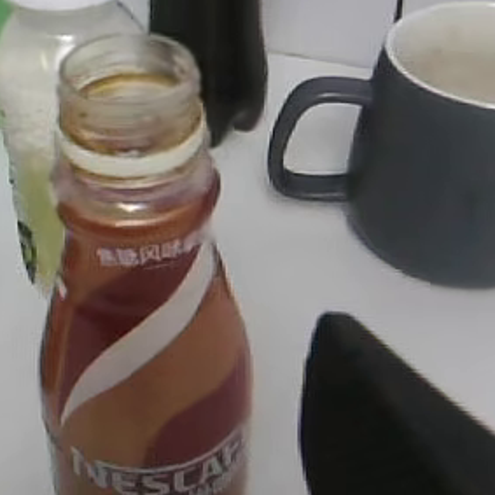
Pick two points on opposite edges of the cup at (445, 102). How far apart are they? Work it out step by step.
Real size ≈ 10.7 cm
Edges: (408, 273), (468, 3)
Apparent size = √((468 − 408)² + (273 − 3)²) = 277 px
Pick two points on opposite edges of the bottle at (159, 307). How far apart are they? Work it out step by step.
Real size ≈ 4.3 cm
Edges: (47, 316), (233, 302)
Apparent size = √((233 − 47)² + (316 − 302)²) = 187 px
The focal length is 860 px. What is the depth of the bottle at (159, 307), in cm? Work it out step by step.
Distance from the camera = focal length × real size / apparent size = 860 × 4.3 / 187 = 19.8 cm
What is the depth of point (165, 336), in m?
0.187
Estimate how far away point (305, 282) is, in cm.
33.4
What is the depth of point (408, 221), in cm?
31.6
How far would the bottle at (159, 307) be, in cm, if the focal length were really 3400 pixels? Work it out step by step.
Distance from the camera = focal length × real size / apparent size = 3400 × 4.3 / 187 = 78.2 cm
